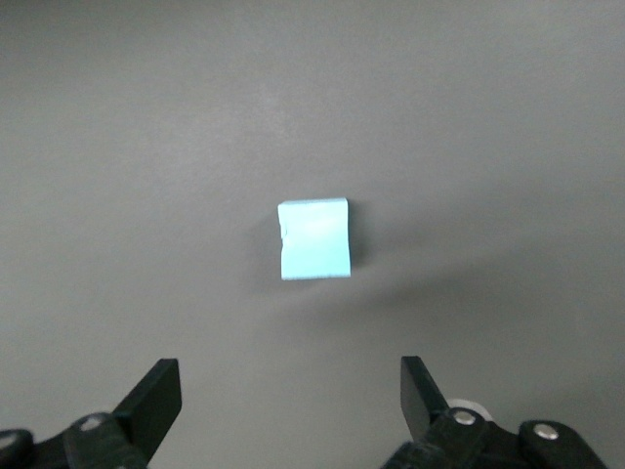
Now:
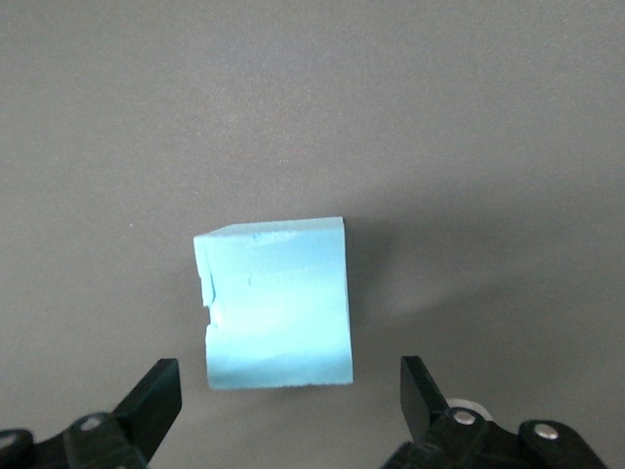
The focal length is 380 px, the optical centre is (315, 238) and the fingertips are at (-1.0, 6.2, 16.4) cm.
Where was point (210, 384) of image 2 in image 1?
[284, 277]
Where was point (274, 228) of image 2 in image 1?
[314, 201]
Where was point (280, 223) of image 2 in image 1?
[314, 200]
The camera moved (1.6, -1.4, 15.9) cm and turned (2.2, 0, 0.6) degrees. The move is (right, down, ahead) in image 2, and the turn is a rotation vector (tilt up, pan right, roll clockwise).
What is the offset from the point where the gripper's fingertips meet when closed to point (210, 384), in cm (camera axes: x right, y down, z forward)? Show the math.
In image 1: (284, 277)
Lens distortion: small
With the camera's turn undone = (284, 277) rotated by (-2.2, 0, -0.6) degrees = (284, 292)
Disparity in y = 292 - 384 = -92 px
Pixels from centre = 292 - 238 = 54 px
Depth = (focal length × move down - pixels from centre × move ahead) / disparity = (380 × (-1.4) - 54 × 15.9) / (-92) = (-532 - 858.6) / (-92) = -1390.6 / (-92) = 15.1 cm
Right of the camera = (x - centre x) × depth / focal length = (210 - 315) × 15.1 / 380 = -4.2 cm
Down from the camera = (y - centre y) × depth / focal length = (384 - 238) × 15.1 / 380 = 5.8 cm
Offset = (right, down, depth) - fingertips = (-4.2, 5.8, 15.1) - (-1.0, 6.2, 16.4) = (-3.2, -0.4, -1.3) cm
Would closing now pinch that exact spot? maybe
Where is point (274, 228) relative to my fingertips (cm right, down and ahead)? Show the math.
In image 1: (314, 201)
Lens distortion: small
With the camera's turn undone = (314, 201) rotated by (-2.2, 0, -0.6) degrees = (314, 216)
Disparity in x = 314 - 274 = 40 px
Pixels from centre = 314 - 315 = -1 px
Depth = (focal length × move right - pixels from centre × move ahead) / disparity = (380 × 1.6 - (-1) × 15.9) / 40 = (608 - (-15.9)) / 40 = 623.9 / 40 = 15.6 cm
Right of the camera = (x - centre x) × depth / focal length = (274 - 315) × 15.6 / 380 = -1.7 cm
Down from the camera = (y - centre y) × depth / focal length = (228 - 238) × 15.6 / 380 = -0.4 cm
Offset = (right, down, depth) - fingertips = (-1.7, -0.4, 15.6) - (-1.0, 6.2, 16.4) = (-0.7, -6.6, -0.8) cm
Would closing now pinch that exact spot? no
